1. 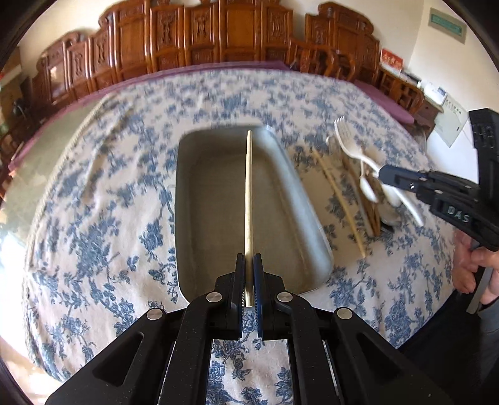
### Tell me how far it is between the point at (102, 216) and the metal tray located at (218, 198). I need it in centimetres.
16.6 centimeters

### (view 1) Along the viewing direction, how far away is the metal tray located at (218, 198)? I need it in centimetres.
23.2 centimeters

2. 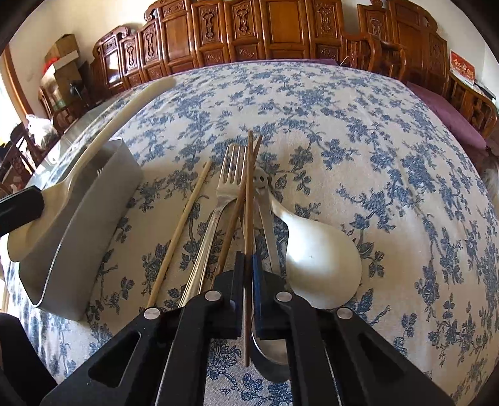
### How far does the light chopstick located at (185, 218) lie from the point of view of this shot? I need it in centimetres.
16.6 centimeters

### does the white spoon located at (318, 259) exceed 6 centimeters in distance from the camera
yes

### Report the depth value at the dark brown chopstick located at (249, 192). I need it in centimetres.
15.4 centimeters

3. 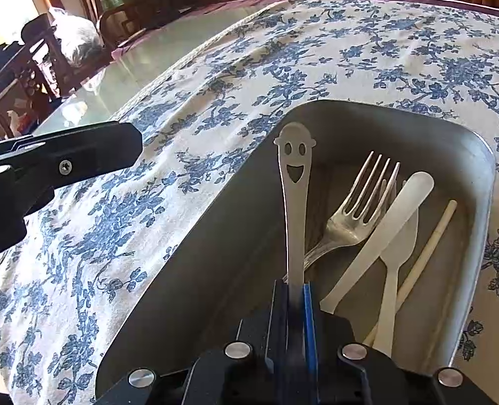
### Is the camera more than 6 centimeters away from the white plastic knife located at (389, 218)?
yes

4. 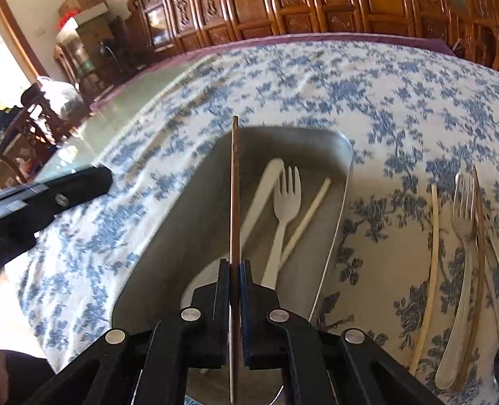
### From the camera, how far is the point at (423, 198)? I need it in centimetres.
18.1 centimeters

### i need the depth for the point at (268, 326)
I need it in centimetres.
7.7 centimeters

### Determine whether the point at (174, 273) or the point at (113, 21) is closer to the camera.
the point at (174, 273)

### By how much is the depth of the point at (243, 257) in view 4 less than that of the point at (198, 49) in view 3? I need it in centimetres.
29.8 centimeters

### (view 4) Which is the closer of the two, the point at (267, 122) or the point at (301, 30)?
the point at (267, 122)

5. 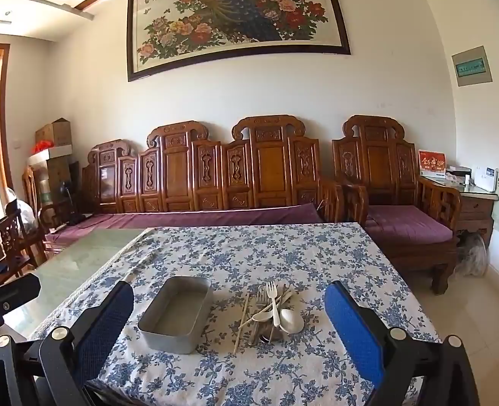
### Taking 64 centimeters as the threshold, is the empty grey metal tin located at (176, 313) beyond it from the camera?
no

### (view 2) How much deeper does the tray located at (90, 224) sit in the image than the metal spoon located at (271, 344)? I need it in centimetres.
3.8 centimeters

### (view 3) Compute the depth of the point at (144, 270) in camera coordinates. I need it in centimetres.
20.9 centimeters

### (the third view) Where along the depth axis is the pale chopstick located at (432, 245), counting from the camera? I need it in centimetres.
14.7 centimeters

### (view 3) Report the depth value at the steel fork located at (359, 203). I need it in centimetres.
16.5 centimeters

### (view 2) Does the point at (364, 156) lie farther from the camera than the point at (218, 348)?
yes

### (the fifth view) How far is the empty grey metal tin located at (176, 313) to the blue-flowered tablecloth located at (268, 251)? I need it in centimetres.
39.0 centimeters

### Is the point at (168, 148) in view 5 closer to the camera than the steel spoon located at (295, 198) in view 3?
no

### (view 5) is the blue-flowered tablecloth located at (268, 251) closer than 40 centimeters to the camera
no

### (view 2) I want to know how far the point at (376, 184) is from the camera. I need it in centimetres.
16.3 centimeters

